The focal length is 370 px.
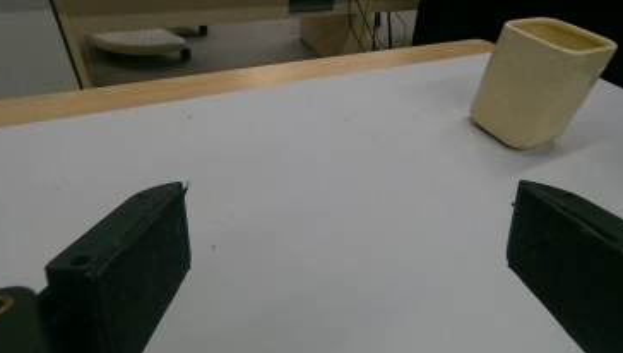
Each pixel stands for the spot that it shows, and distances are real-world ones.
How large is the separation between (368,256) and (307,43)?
2.00m

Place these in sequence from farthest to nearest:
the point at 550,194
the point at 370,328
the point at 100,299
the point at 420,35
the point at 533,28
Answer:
1. the point at 420,35
2. the point at 533,28
3. the point at 370,328
4. the point at 550,194
5. the point at 100,299

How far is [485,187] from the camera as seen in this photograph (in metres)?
0.34

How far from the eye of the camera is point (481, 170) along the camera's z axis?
1.166ft

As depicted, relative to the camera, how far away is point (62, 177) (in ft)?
0.97

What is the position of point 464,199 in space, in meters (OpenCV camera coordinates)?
(0.133, 0.020, 0.321)

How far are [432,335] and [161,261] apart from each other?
0.19m

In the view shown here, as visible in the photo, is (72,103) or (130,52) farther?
(130,52)

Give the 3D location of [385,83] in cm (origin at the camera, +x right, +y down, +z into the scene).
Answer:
(9.6, -12.1, 48.1)

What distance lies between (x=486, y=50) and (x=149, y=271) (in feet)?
2.38

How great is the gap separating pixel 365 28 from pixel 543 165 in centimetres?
142.0

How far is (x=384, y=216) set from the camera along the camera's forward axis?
296mm

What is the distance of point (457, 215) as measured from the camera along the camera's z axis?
0.31 m

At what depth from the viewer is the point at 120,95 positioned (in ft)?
1.41

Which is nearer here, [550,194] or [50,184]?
[550,194]

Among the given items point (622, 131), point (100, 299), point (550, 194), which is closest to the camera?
point (100, 299)

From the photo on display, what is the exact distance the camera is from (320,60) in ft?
1.84

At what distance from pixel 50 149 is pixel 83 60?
1156 mm

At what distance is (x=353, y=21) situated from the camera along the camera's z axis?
163.5 cm

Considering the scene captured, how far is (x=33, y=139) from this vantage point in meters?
0.33

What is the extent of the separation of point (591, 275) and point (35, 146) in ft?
1.28

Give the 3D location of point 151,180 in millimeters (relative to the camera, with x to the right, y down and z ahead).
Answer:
(-131, 3, 302)

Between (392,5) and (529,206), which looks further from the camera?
(392,5)
